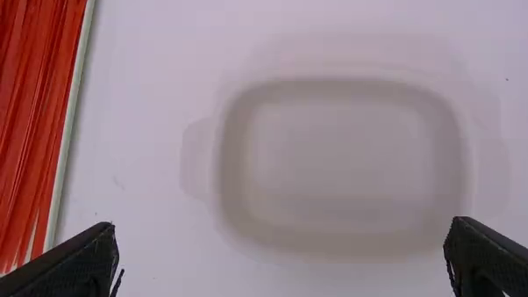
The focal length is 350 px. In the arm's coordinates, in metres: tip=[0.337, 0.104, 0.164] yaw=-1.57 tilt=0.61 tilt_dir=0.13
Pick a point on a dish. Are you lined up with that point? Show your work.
Dish: at (276, 232)
Going straight down, the gripper lands at: (305, 189)
Gap right in the picture ≈ -0.025 m
Gap up in the picture ≈ -0.036 m
Picture right, in the arm's axes = (cos(yaw), sin(yaw)) = (cos(-1.57), sin(-1.57)) = (0.001, -1.000)
Picture up, in the arm's axes = (-sin(yaw), cos(yaw)) = (1.000, 0.001)
Move = gap right × picture right + gap up × picture up = -0.025 × (0.001, -1.000) + (-0.036) × (1.000, 0.001) = (-0.036, 0.025) m
Goal = tip + move = (0.337, 0.104) + (-0.036, 0.025) = (0.301, 0.129) m
Length of the move = √((-0.036)² + 0.025²) = 0.044 m
Lined up (within 0.02 m)? 0.044 ≥ 0.02, so no
